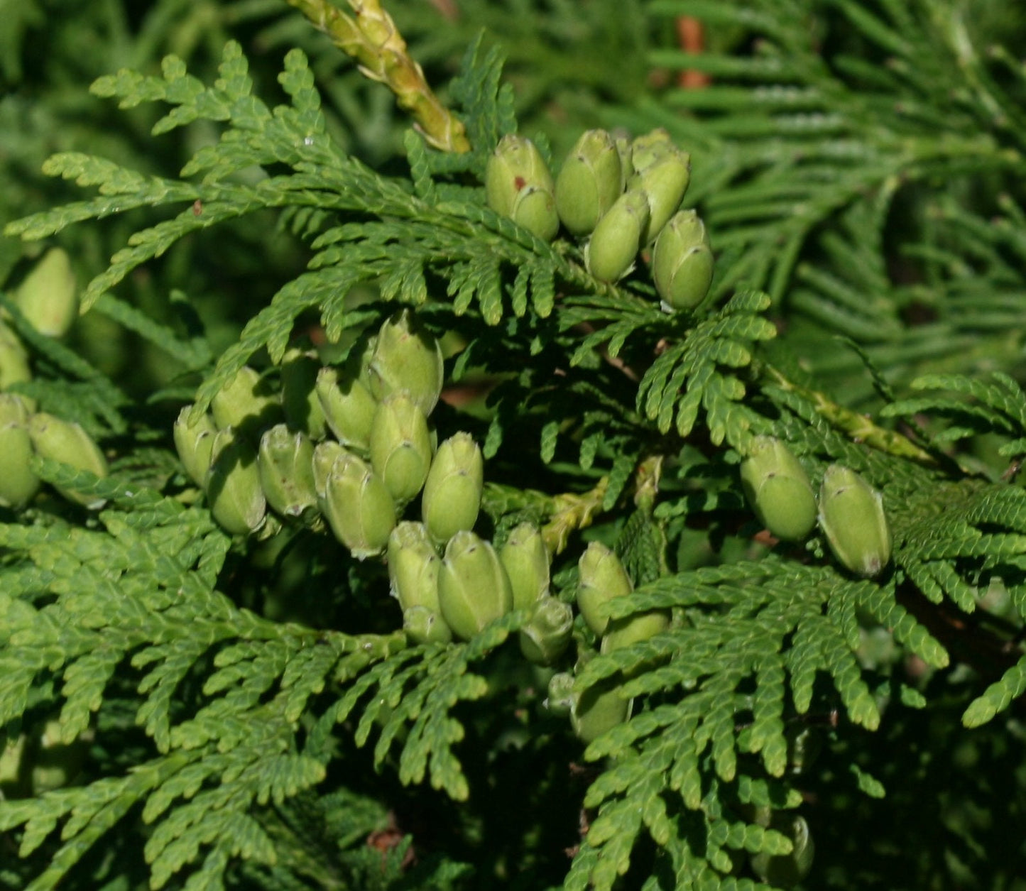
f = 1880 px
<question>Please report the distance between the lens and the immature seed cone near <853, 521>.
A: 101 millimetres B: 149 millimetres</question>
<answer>B</answer>
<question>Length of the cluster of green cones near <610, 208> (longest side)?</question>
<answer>21 millimetres.</answer>
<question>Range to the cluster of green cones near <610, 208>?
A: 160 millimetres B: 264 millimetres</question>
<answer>A</answer>
